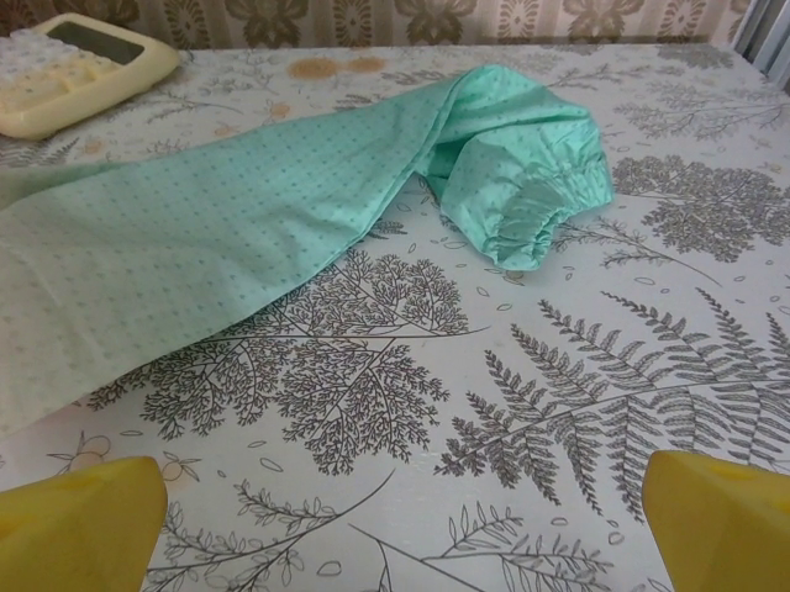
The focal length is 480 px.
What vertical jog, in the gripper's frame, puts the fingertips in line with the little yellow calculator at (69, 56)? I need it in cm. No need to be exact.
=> 8cm up.
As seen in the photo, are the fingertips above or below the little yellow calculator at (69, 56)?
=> Below.
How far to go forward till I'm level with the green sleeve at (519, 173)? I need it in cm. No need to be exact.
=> 16cm.
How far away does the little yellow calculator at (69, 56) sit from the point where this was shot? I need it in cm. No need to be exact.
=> 33cm.
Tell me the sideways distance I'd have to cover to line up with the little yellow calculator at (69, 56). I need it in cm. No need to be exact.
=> 22cm to the left.
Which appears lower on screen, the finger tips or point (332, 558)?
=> Point (332, 558).
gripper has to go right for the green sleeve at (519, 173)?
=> Yep.
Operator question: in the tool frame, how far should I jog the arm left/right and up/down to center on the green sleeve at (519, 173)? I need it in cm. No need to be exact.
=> 6cm to the right, 3cm up.
